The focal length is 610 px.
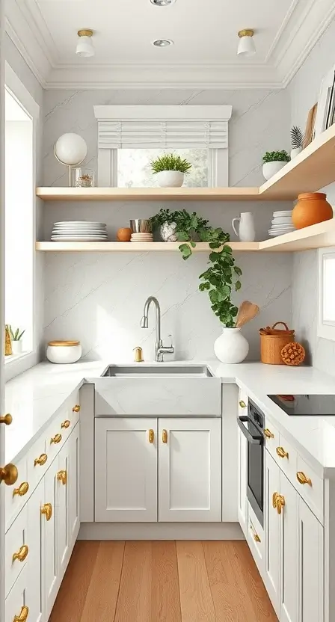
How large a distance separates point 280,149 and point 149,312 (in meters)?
1.33

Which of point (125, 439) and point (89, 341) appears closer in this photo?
point (125, 439)

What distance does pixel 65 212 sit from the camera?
152 inches

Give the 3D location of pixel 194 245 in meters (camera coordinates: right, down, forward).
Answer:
(0.15, -0.37, 3.48)

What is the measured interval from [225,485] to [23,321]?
1.45 metres

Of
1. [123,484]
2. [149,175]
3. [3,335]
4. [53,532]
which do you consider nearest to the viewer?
[3,335]

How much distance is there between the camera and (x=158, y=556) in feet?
9.90

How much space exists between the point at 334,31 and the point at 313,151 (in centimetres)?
94

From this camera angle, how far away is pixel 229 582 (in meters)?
2.72

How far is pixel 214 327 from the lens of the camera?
387cm

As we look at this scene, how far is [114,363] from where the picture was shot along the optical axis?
3.70 meters

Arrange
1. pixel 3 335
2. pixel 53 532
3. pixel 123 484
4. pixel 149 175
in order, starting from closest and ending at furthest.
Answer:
pixel 3 335 → pixel 53 532 → pixel 123 484 → pixel 149 175

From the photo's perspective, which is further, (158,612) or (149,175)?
(149,175)

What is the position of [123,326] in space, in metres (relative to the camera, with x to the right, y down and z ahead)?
(-0.28, 0.10, 3.87)

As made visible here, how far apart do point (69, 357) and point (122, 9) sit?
1906mm

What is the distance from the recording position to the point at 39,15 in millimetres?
3012

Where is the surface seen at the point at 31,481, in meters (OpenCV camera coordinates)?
(-0.44, 0.55, 1.97)

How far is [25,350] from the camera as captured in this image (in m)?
3.51

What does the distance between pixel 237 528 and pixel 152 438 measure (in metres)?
0.67

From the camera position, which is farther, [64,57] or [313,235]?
[64,57]

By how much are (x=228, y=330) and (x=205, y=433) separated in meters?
0.72

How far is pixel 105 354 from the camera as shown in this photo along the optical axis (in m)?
3.87

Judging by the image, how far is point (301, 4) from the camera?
2912 mm
